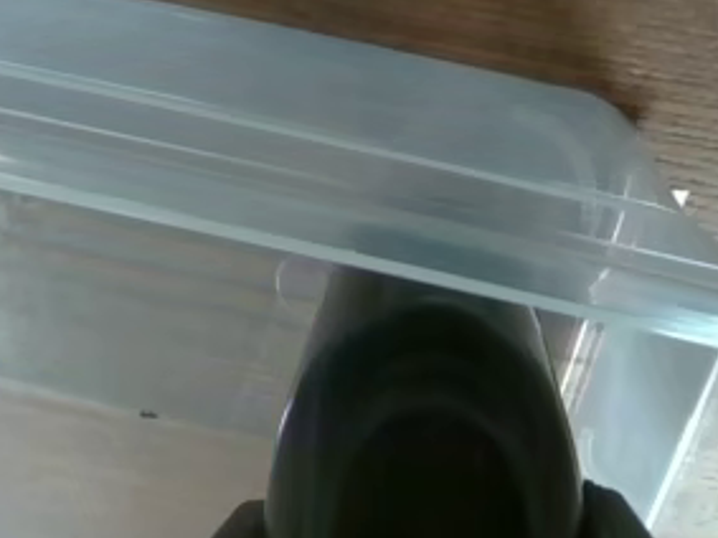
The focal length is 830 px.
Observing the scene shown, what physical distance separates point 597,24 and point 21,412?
7.27 inches

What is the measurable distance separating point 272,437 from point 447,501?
5.96 inches

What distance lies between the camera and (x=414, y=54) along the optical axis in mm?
170

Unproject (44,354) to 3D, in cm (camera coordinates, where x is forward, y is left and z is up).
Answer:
(22.5, 8.4, -2.3)

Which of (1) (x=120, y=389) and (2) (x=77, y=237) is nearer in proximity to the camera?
(2) (x=77, y=237)

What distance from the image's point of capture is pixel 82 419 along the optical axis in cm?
23.5

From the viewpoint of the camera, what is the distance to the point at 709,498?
0.701ft

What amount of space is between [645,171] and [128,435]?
0.510 ft

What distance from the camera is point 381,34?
16.9cm

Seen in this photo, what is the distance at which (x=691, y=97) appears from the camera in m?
0.165

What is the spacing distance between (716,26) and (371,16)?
0.068 metres

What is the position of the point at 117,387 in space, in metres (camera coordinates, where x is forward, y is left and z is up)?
(0.226, 0.065, -0.032)

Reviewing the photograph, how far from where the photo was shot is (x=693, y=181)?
17.3cm

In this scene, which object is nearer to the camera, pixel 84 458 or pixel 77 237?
pixel 77 237

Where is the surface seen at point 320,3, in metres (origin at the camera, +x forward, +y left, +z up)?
(0.168, 0.008, 0.055)

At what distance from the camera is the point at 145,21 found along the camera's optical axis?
173 millimetres

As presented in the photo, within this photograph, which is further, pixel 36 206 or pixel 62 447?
pixel 62 447

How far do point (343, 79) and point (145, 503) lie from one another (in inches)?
5.71

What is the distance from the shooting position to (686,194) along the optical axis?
175 millimetres

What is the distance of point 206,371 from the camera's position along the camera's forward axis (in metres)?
0.219

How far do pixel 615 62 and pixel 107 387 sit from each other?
154 millimetres
